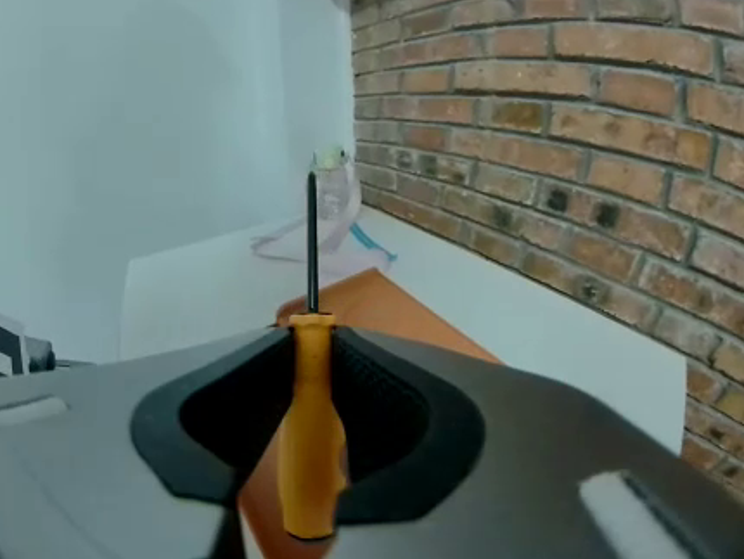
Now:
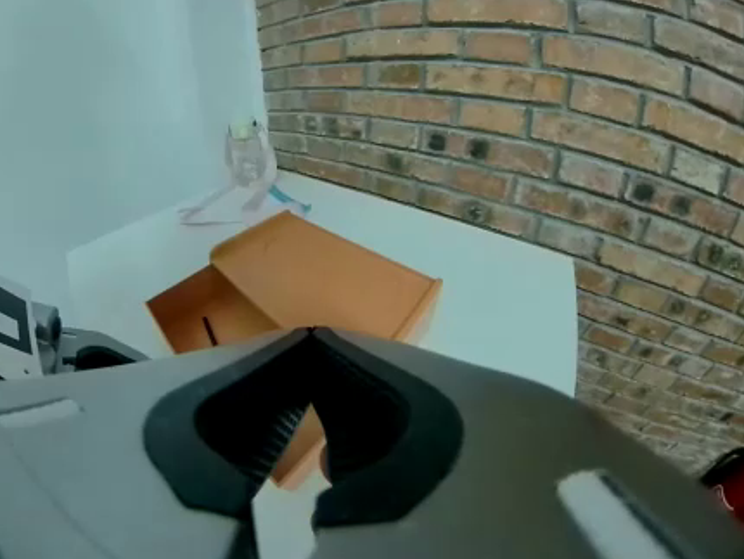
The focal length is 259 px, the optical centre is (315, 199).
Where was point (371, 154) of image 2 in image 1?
[473, 204]
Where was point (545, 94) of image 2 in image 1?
[688, 155]
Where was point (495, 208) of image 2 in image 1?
[614, 289]
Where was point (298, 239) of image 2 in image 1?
[383, 305]
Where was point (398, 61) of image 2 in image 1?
[518, 98]
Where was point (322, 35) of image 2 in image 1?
[426, 62]
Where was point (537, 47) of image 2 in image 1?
[681, 96]
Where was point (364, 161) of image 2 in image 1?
[464, 211]
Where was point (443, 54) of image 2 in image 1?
[573, 95]
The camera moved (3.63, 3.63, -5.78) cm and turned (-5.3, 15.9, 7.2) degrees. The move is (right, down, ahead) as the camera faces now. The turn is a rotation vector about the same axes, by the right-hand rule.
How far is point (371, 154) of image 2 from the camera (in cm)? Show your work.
Match in image 1: (473, 204)
Lens distortion: too large to triangulate
Depth ≈ 56.7 cm
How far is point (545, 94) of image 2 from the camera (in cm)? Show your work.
Match in image 1: (688, 155)
Lens distortion: too large to triangulate
Depth ≈ 30.5 cm
